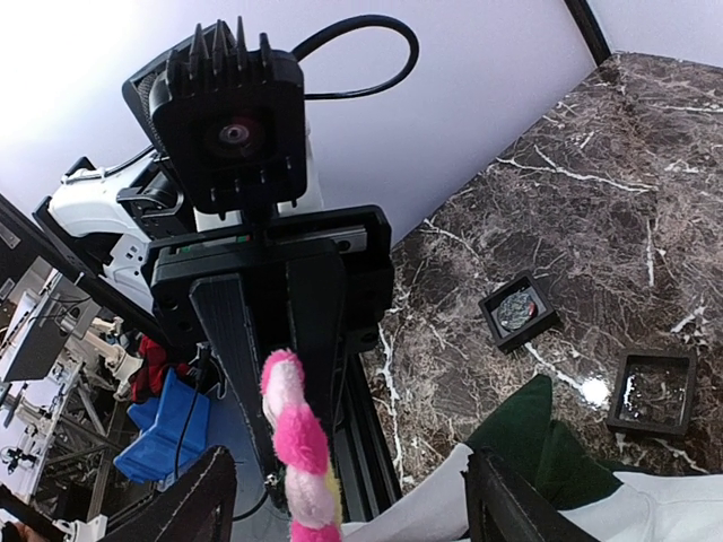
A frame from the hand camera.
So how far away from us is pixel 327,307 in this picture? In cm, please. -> It's roughly 12.8 centimetres from the lens.
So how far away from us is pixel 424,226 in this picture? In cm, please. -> It's roughly 61.7 centimetres from the lens.
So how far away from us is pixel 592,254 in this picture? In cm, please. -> It's roughly 36.3 centimetres from the lens.
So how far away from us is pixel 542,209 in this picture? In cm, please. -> It's roughly 45.5 centimetres from the lens.
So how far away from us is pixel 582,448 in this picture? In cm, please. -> It's roughly 25.3 centimetres from the lens.
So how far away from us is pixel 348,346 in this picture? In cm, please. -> It's roughly 17.4 centimetres from the lens.
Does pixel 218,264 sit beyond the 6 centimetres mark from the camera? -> yes
